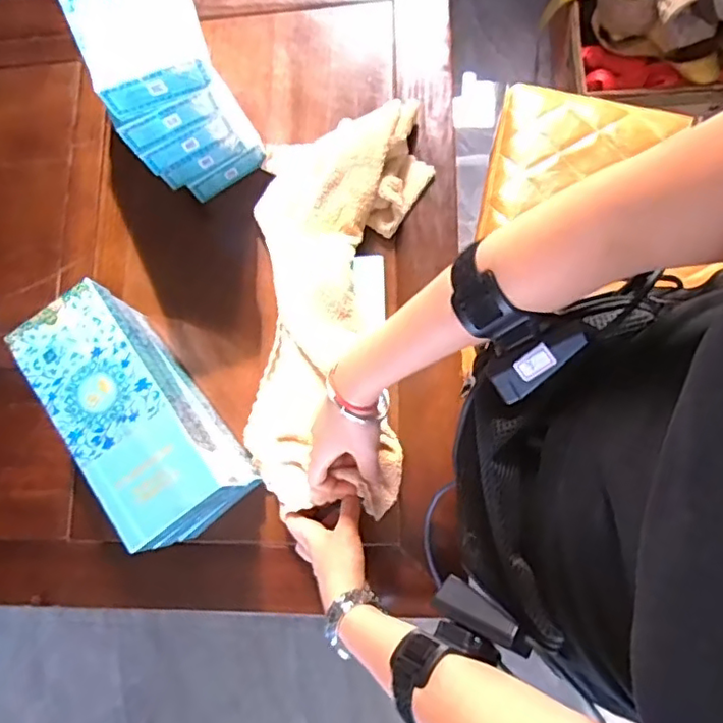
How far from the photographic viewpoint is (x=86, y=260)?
0.69 m

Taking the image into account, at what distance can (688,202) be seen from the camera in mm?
269

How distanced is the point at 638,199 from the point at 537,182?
2.192 feet

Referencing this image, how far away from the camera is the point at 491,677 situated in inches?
14.74

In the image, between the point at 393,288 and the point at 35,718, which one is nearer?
the point at 393,288

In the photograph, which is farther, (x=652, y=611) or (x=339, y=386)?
(x=339, y=386)

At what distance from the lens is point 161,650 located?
123.8 cm

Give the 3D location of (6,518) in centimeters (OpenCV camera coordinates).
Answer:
(-37.7, 16.7, 63.8)

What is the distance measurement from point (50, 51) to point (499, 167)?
0.64 m

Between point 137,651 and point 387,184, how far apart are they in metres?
1.10

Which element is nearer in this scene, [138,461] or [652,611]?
[652,611]

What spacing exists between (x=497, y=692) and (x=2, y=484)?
1.816 ft

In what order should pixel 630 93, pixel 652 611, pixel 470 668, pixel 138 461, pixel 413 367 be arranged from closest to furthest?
pixel 652 611
pixel 470 668
pixel 413 367
pixel 138 461
pixel 630 93

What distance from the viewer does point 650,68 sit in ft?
3.85

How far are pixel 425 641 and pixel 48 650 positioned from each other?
1.19 m

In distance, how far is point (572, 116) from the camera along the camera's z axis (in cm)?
91.8

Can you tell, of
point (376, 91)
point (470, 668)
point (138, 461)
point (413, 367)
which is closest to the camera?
point (470, 668)

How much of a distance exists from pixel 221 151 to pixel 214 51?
178mm

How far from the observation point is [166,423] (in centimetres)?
52.0

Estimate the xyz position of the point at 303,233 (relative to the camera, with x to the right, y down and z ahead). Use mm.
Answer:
(-60, -133, 625)

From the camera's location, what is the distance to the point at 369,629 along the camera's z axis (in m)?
0.45

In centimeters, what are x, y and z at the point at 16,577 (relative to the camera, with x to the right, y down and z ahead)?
(-35.9, 22.5, 62.6)

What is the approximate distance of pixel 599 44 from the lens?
1226 millimetres
